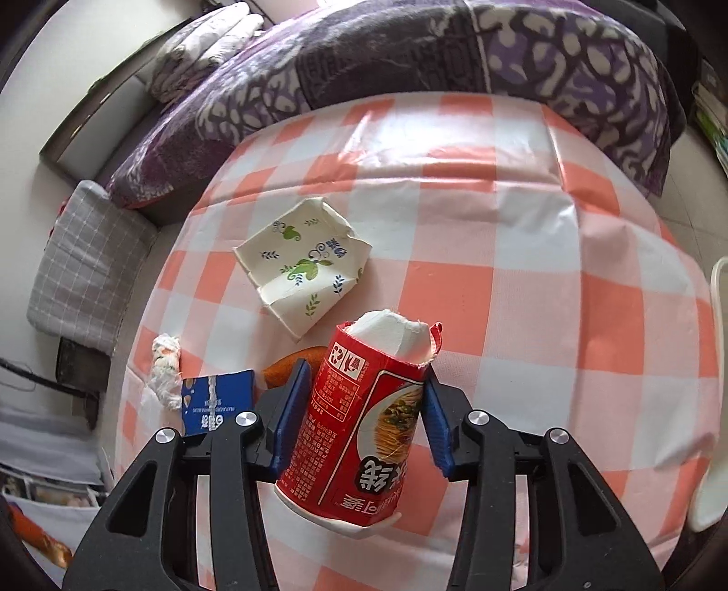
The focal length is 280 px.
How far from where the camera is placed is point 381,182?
0.685 ft

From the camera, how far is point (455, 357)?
150mm

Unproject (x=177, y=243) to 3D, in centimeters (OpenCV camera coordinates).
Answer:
(-26.3, -7.5, 32.8)

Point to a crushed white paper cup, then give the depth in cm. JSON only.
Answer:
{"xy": [302, 266], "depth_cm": 18.5}

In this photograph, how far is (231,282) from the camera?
0.246 meters

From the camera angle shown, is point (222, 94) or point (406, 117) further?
point (222, 94)

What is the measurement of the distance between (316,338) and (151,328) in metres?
0.259

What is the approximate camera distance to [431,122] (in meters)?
0.226

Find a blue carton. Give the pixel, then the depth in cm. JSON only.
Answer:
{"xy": [216, 402], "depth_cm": 17.9}

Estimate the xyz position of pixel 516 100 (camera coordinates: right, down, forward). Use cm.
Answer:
(16.6, -21.4, 21.6)

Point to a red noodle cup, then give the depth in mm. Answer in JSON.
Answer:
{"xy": [364, 423], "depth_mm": 93}

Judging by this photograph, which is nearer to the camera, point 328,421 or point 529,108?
point 328,421

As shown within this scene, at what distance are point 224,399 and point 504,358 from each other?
18.7 centimetres

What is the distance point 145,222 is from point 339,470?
1.385 metres

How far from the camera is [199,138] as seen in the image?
0.460 m

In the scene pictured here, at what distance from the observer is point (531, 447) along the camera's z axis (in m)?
0.068

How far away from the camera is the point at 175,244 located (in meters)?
0.336

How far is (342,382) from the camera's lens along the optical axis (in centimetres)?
9.8

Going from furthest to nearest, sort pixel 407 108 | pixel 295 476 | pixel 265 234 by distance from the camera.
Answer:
pixel 407 108
pixel 265 234
pixel 295 476

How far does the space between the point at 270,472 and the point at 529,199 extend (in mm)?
202
